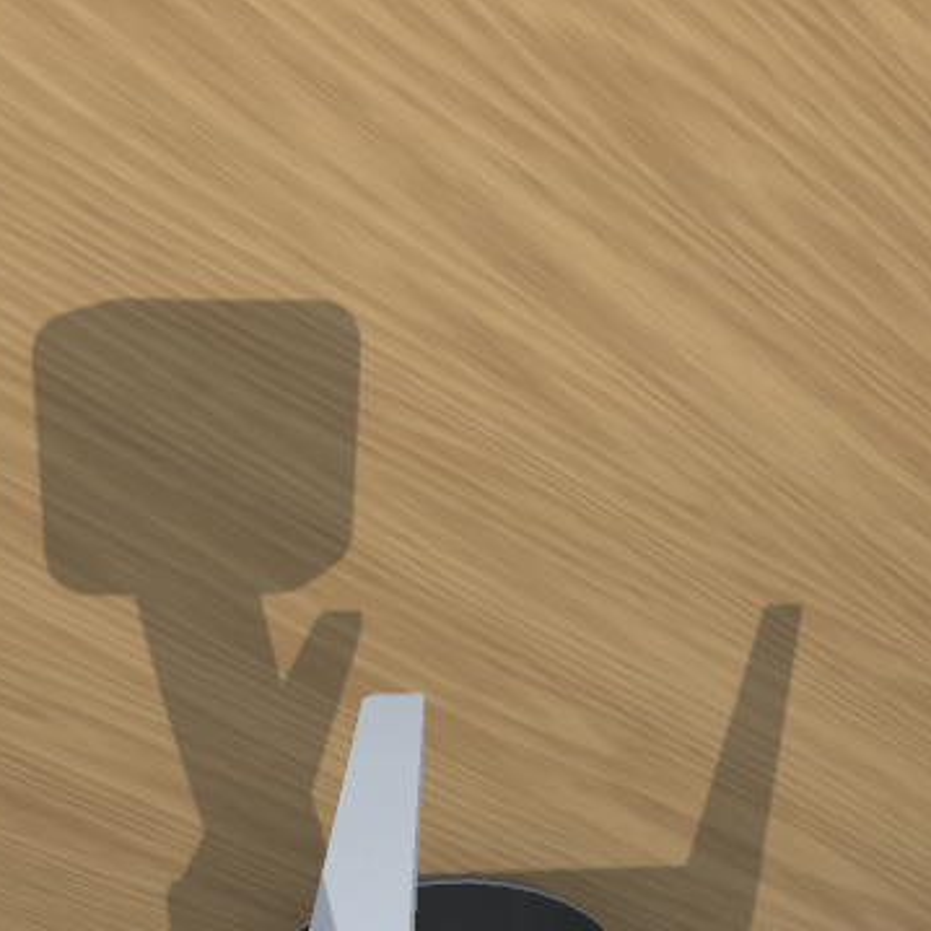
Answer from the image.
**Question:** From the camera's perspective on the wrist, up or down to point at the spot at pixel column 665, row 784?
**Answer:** down

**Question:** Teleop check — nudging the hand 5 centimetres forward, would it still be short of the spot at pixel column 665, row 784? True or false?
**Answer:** true

